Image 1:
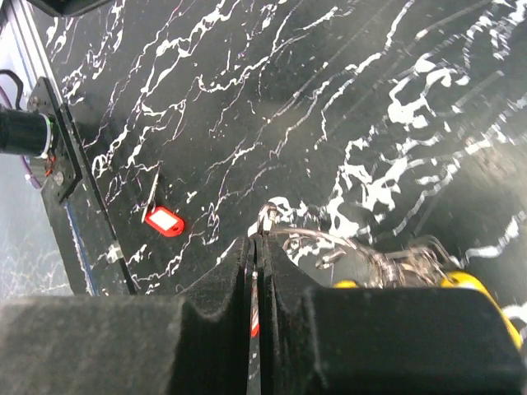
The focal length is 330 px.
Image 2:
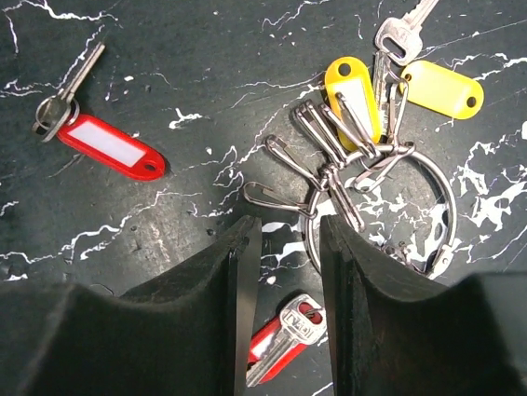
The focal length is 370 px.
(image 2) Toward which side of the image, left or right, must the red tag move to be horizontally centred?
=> Right.
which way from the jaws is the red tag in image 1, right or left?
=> Left.
